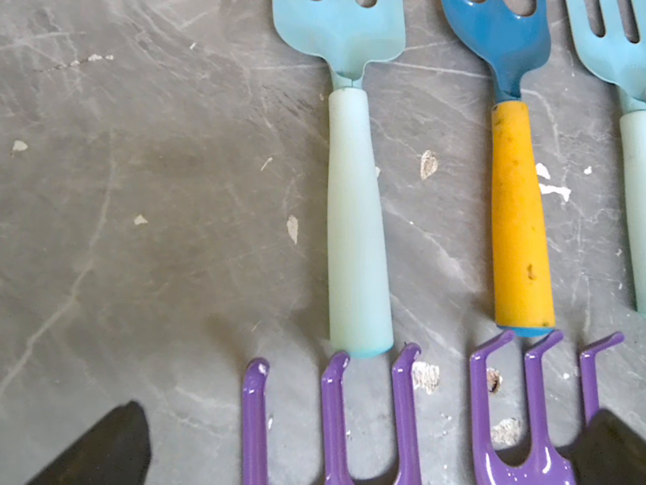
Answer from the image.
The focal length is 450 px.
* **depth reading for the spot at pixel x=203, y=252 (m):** 0.186
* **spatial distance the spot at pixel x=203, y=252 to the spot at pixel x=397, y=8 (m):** 0.140
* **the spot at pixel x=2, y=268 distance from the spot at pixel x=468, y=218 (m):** 0.190
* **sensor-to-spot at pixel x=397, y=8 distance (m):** 0.206
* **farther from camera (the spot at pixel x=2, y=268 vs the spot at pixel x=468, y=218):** spot at pixel x=468, y=218
